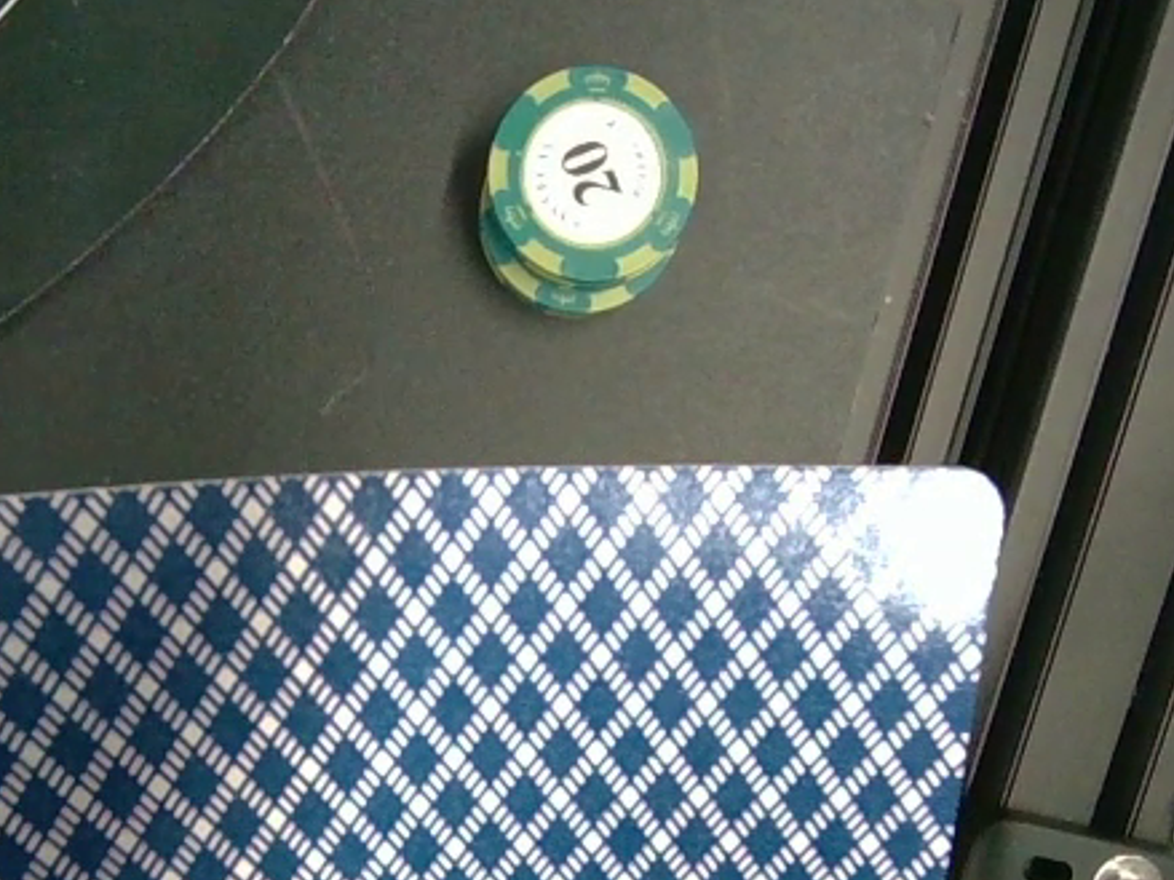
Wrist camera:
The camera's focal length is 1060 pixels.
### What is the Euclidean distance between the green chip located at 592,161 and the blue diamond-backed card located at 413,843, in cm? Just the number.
16.7

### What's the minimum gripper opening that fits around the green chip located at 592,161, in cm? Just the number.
4.0

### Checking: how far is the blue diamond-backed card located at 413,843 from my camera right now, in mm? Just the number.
65

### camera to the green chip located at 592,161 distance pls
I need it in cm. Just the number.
19.8

